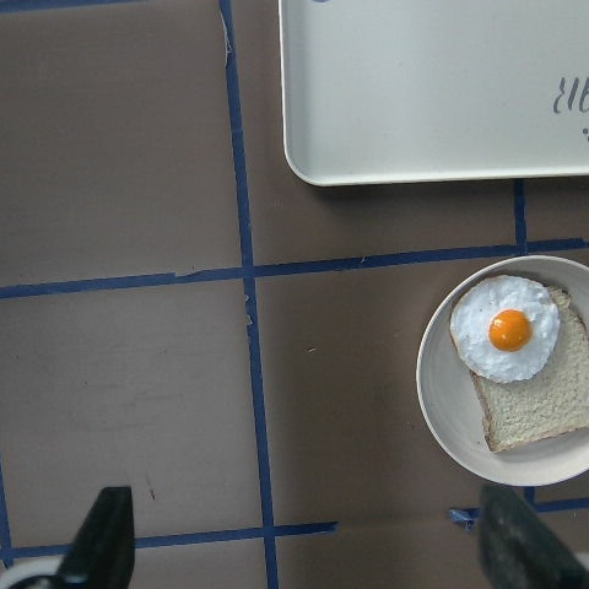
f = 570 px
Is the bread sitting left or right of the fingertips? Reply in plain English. In the photo, the bread is found to the right of the gripper.
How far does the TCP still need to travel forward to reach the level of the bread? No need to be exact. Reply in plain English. Along where the gripper points, the separation between its tips and the bread is 326 mm.
